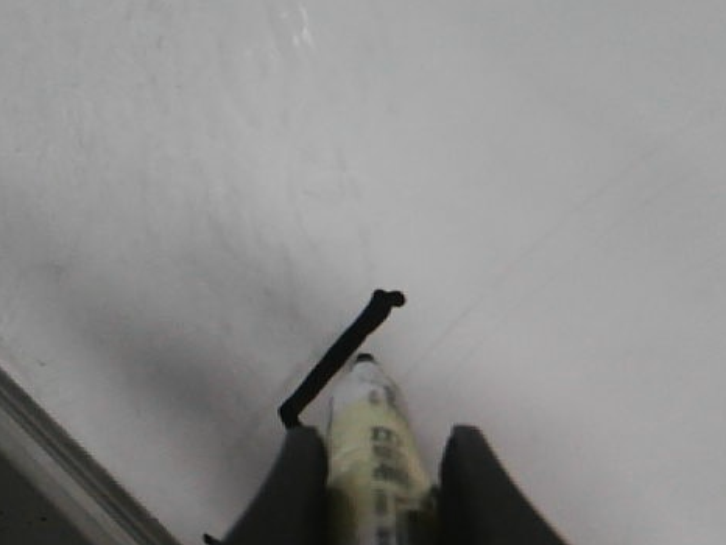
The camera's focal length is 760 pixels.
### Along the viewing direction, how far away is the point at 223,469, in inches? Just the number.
7.9

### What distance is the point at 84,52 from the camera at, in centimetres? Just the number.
20.2

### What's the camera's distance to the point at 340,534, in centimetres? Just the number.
9.6

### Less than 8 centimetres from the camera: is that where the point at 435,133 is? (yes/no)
No

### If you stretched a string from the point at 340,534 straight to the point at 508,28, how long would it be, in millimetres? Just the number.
111

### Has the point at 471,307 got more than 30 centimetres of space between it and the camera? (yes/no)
No

